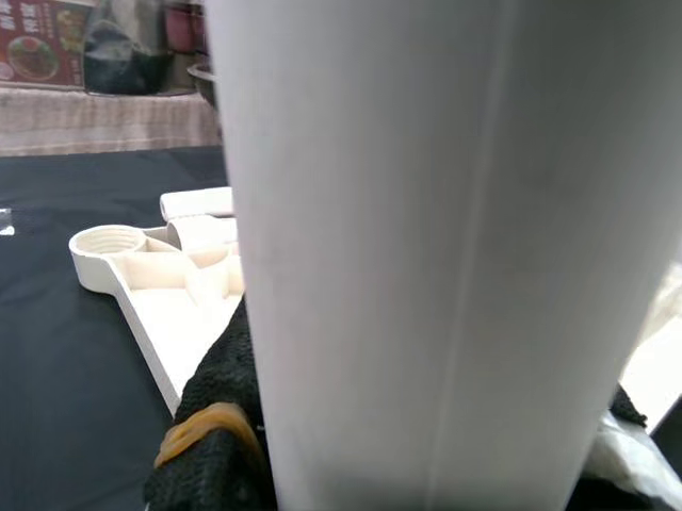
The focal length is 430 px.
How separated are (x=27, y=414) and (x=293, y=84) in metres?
0.289

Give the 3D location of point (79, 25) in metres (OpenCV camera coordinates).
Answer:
(-0.605, -0.513, 0.993)

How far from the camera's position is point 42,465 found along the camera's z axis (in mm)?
222

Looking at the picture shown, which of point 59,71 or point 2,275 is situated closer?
point 2,275

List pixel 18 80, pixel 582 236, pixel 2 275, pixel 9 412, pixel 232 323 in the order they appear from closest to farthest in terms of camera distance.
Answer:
1. pixel 582 236
2. pixel 232 323
3. pixel 9 412
4. pixel 2 275
5. pixel 18 80

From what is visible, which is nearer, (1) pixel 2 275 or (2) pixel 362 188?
(2) pixel 362 188

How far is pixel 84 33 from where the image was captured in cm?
100.3

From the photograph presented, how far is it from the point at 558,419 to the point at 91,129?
48.61 inches

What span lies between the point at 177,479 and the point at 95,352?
27.4 cm

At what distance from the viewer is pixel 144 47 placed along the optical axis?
3.597ft

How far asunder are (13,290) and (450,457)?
0.392 metres

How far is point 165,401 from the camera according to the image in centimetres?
26.5

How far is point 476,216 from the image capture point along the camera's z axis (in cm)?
4.7

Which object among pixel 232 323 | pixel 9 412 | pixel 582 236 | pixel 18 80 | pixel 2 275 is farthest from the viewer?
pixel 18 80

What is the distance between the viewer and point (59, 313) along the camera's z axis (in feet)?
1.060

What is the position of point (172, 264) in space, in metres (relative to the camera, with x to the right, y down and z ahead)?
(-0.134, 0.014, 0.339)

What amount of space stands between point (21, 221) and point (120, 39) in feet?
2.657

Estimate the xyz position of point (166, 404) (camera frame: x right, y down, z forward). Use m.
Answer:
(-0.107, 0.096, 0.263)

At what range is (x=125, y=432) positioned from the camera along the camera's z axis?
244 mm

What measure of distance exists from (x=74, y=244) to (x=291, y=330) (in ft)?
1.127

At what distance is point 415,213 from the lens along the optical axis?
0.155ft

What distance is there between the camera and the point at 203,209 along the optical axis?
0.387m

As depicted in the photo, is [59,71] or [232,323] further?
[59,71]
